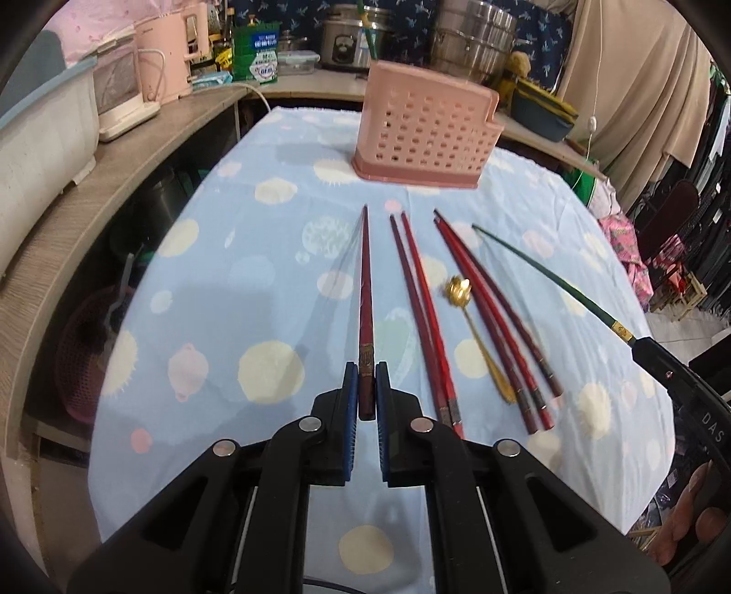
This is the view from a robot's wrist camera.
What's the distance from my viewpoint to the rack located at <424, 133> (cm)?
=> I'd say 28.2 centimetres.
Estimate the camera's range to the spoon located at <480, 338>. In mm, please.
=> I'd estimate 224 millimetres.
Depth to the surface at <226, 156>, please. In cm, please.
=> It's roughly 32.8 centimetres from the lens.
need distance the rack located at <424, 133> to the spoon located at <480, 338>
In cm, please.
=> My estimate is 23.4 centimetres.
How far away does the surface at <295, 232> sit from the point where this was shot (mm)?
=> Depth: 257 millimetres.
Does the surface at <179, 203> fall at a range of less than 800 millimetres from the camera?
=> Yep
